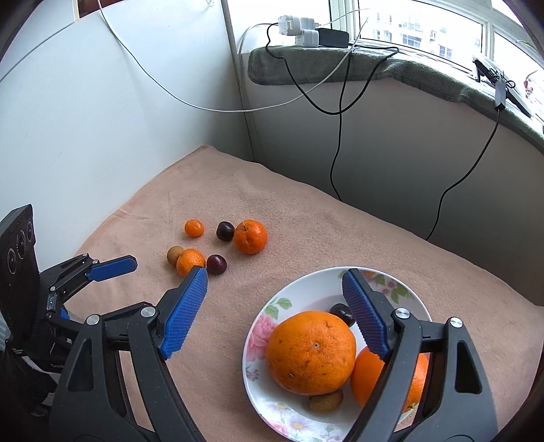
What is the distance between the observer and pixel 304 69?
1.035 ft

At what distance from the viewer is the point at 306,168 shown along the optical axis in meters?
0.484

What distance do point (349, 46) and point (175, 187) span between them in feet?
1.479

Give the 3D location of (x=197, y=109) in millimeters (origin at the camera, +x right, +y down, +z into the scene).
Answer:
(-165, -229, 393)

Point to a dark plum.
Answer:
(341, 313)

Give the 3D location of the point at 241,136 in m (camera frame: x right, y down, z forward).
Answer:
(-0.086, -0.212, 0.538)

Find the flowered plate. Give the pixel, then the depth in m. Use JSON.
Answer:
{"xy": [299, 286], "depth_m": 0.190}

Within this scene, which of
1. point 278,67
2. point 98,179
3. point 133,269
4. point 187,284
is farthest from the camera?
point 278,67

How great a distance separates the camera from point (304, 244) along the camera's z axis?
25.2cm

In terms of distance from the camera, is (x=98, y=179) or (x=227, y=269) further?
(x=98, y=179)

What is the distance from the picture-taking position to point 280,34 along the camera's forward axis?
1.209ft

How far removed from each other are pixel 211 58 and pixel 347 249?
17.99 inches

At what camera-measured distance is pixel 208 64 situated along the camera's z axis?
350mm

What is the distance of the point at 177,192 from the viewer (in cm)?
35.3

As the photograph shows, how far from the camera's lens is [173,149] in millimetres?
394

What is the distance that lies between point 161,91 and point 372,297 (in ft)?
1.436

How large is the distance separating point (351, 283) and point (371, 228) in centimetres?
17.9

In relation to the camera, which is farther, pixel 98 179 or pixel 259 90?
pixel 259 90

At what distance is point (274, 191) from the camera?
31.9 cm

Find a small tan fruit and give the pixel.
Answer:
[326, 402]
